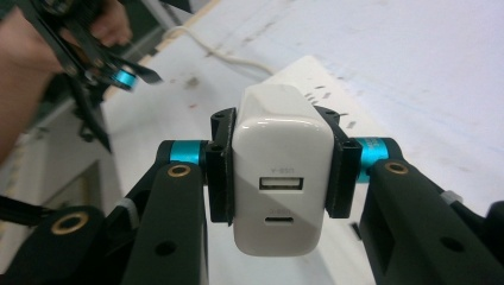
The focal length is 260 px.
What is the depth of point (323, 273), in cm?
19.1
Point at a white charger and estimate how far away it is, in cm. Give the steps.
Position in the image: (282, 145)
Endpoints: (234, 170), (329, 170)
Span in pixels = 329 - 234 = 95 px
Physical span ~ 3.2 cm
Depth = focal length * physical span / span in pixels = 260 * 3.2 / 95 = 8.8 cm
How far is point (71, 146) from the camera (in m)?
2.211
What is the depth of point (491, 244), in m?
0.058
